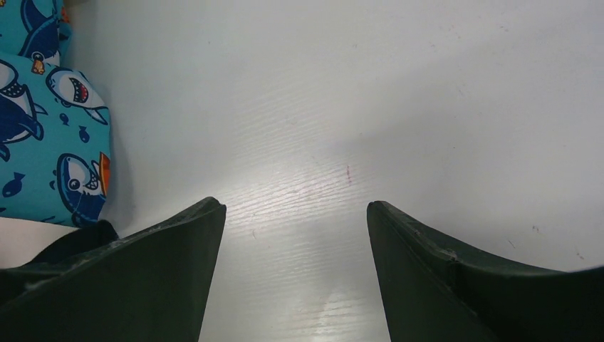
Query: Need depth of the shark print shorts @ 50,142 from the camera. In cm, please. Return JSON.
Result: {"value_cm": 23.5}
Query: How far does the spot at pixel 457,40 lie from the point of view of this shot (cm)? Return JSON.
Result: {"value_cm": 24.7}
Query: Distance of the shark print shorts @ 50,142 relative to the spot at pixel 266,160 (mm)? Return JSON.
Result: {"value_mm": 168}
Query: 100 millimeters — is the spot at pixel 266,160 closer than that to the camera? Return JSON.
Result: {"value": false}
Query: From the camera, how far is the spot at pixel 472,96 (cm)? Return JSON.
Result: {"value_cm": 23.8}
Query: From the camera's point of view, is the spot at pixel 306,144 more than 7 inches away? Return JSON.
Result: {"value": true}
